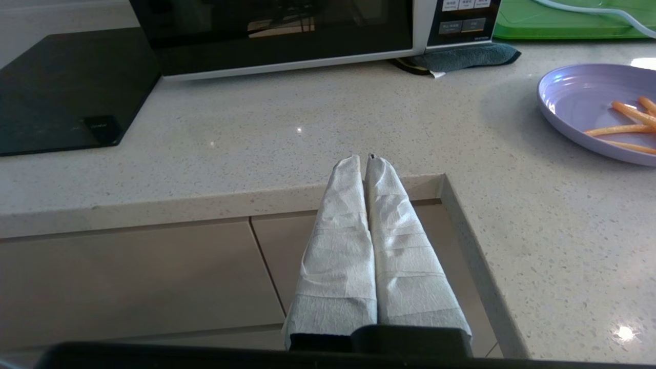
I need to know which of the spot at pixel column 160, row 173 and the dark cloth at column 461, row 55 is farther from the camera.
the dark cloth at column 461, row 55

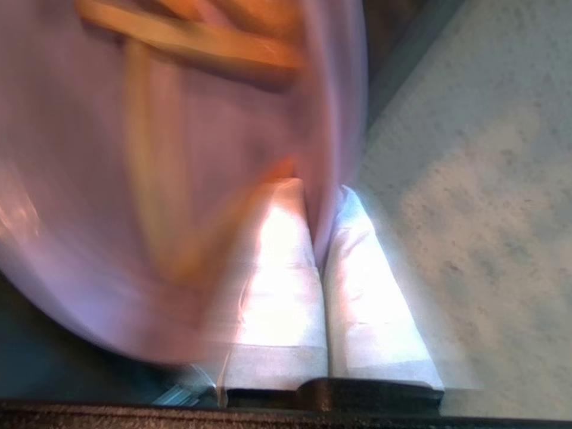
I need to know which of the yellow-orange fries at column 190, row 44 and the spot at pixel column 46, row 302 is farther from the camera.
the spot at pixel column 46, row 302

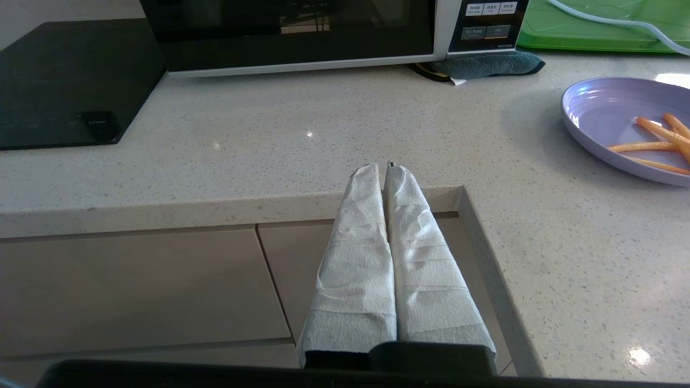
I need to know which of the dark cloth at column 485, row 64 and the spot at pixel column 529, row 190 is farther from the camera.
the dark cloth at column 485, row 64

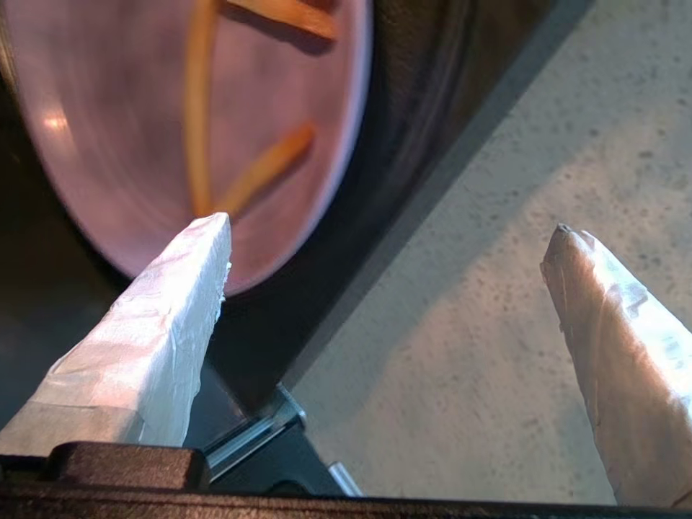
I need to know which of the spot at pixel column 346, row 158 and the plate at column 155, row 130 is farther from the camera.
the plate at column 155, row 130

